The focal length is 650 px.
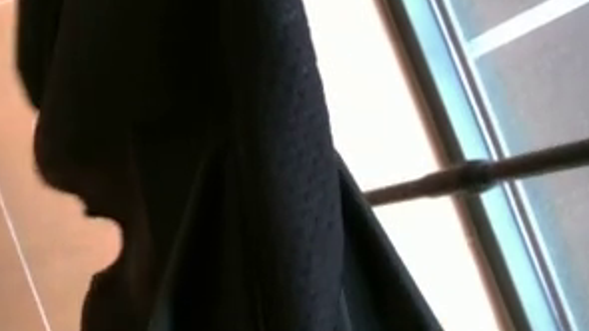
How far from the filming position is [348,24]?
1.54 metres

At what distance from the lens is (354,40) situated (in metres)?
1.53

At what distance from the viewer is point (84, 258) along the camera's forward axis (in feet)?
4.20

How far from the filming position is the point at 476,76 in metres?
1.56

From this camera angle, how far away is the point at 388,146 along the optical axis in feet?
5.04

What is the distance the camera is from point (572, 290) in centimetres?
157.8

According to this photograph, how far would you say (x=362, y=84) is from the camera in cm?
153.0

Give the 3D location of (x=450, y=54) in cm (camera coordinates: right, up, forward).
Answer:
(35.4, 25.6, 155.4)

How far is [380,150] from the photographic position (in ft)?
5.01

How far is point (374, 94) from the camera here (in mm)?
1538

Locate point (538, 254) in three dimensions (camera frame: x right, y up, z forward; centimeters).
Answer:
(56.2, -21.0, 157.5)

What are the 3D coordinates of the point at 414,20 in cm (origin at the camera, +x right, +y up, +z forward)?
(26.7, 33.1, 152.5)
